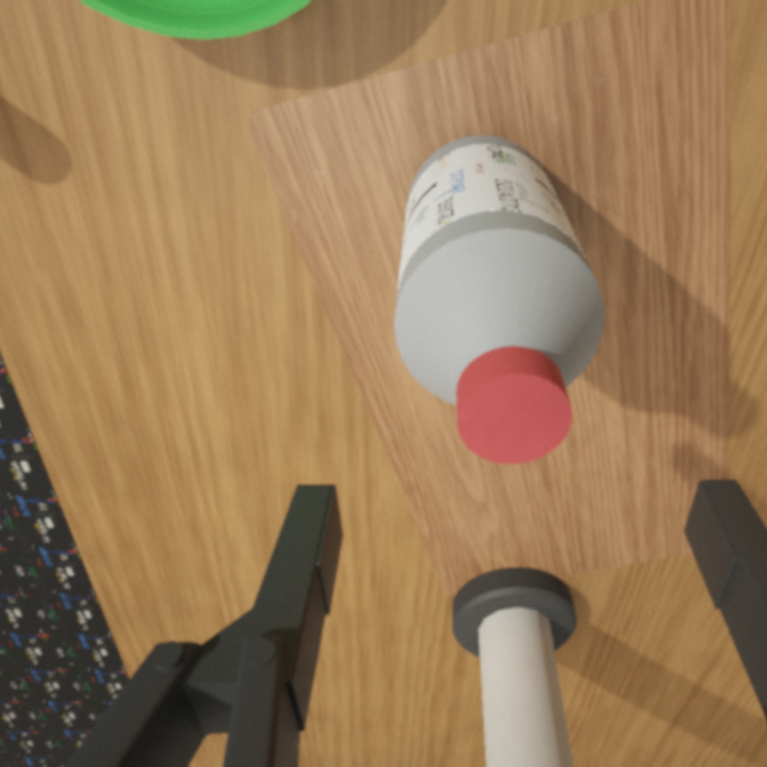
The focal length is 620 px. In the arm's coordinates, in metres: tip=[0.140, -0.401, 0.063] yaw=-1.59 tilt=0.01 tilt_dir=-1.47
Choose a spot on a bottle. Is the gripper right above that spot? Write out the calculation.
Bottle: pixel (496, 298)
Going straight down, the gripper lands at: (506, 435)
Gap right in the image ≈ -0.001 m
Gap up in the image ≈ 0.026 m
Image right, in the arm's axes = (cos(yaw), sin(yaw)) = (cos(-1.59), sin(-1.59)) = (-0.019, -1.000)
Image up, in the arm's axes = (-sin(yaw), cos(yaw)) = (1.000, -0.019)
Move = gap right × image right + gap up × image up = -0.001 × (-0.019, -1.000) + 0.026 × (1.000, -0.019) = (0.026, 0.001) m
Goal = tip + move = (0.140, -0.401) + (0.026, 0.001) = (0.166, -0.400) m
Length of the move = √(0.026² + 0.001²) = 0.026 m
Lined up (within 0.02 m)? 0.026 ≥ 0.02, so no
